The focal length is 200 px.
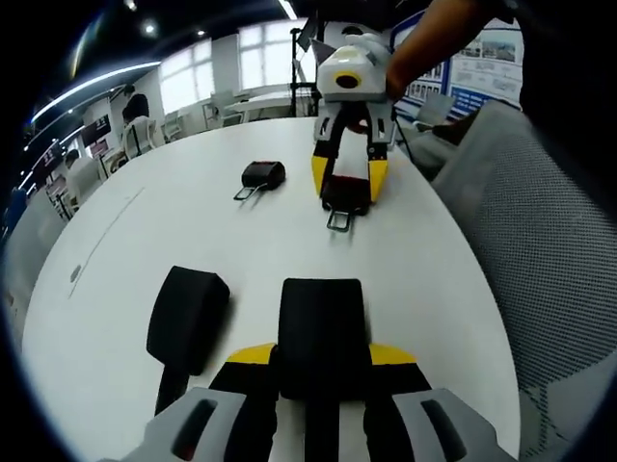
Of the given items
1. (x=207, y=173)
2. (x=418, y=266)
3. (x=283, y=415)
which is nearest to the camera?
(x=283, y=415)

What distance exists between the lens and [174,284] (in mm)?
122

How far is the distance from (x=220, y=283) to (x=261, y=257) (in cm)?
5.2

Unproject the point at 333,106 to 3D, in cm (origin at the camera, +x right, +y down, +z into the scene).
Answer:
(1.8, -17.2, 20.8)

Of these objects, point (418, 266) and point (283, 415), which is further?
point (418, 266)

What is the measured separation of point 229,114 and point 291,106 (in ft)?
2.513

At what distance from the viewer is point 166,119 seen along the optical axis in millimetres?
2852

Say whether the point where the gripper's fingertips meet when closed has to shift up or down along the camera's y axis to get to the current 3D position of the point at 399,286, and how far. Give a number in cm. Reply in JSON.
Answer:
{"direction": "up", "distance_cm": 2.6}

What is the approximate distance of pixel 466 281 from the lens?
153 millimetres

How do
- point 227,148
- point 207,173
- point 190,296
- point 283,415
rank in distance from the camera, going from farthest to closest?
point 227,148 → point 207,173 → point 190,296 → point 283,415

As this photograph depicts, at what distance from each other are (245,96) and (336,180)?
4632 mm

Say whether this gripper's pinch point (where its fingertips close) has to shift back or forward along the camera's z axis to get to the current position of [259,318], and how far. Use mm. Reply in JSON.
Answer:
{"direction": "forward", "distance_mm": 23}

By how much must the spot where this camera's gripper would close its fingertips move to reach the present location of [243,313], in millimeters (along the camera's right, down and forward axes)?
(-60, -8, 26)

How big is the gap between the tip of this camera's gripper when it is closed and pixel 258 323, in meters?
0.051

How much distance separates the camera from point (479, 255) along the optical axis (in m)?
0.186

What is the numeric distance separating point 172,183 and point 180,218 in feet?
0.501

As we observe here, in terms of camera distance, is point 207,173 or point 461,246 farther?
point 207,173

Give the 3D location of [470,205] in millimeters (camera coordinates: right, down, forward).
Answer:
(198, -53, 208)

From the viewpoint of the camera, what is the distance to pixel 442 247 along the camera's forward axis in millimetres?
182

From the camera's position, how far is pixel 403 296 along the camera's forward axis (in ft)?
0.486

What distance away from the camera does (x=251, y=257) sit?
0.179m

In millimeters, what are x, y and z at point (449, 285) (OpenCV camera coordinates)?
(116, 35, 152)

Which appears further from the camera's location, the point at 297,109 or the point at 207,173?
the point at 297,109

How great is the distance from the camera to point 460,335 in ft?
0.393

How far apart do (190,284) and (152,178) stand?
16.57 inches

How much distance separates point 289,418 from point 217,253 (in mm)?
157

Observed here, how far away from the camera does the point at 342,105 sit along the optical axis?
0.205 meters
